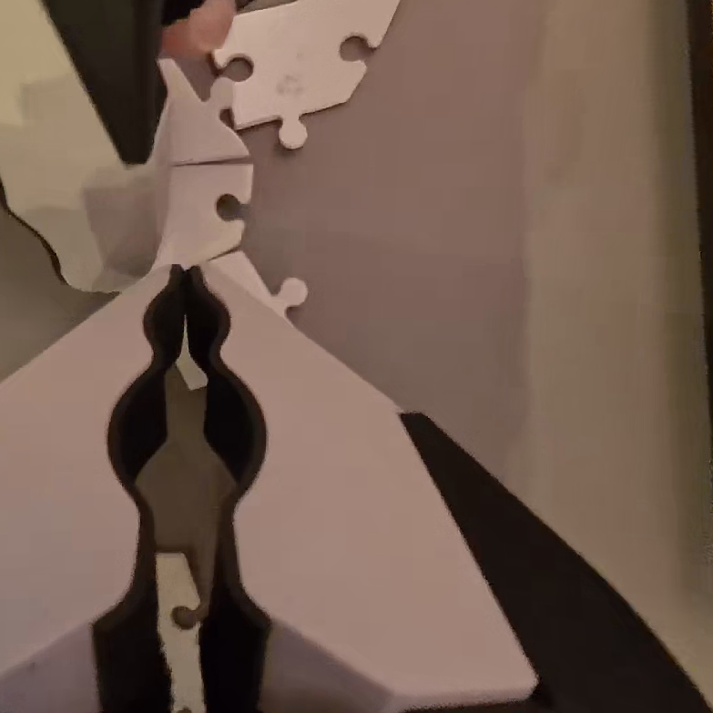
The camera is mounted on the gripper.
**What is the depth value of the spot at (552, 344)? No need to be exact. Tell me briefly.**
Close to 16 centimeters.

**From where this photo was taken, how far away is the spot at (502, 433)? No need to be exact. Tell me briefly.**
Looks like 16 centimeters.

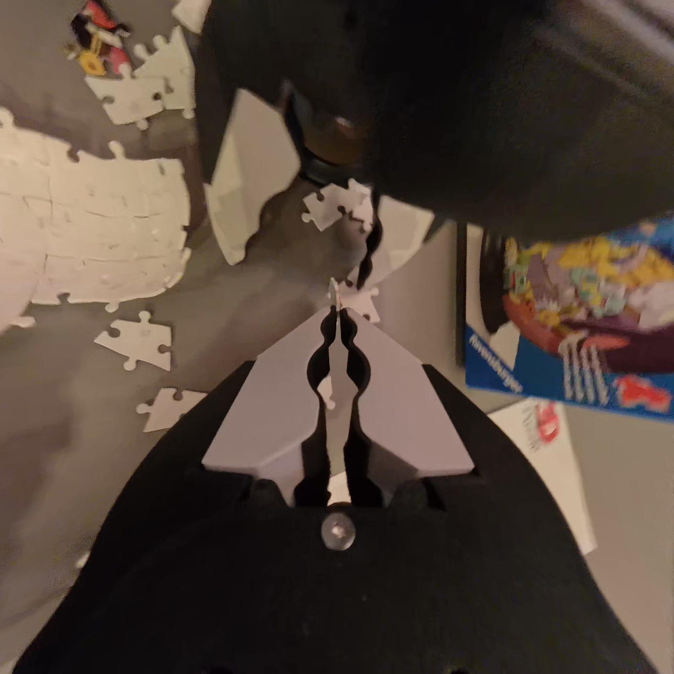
**What is the depth value of the spot at (237, 433)? No need to be exact. Tell me briefly.**
Close to 7 centimeters.

**From where this photo was taken, how far away is the spot at (411, 238)? No need to be exact. Tell me briefly.**
Looks like 14 centimeters.

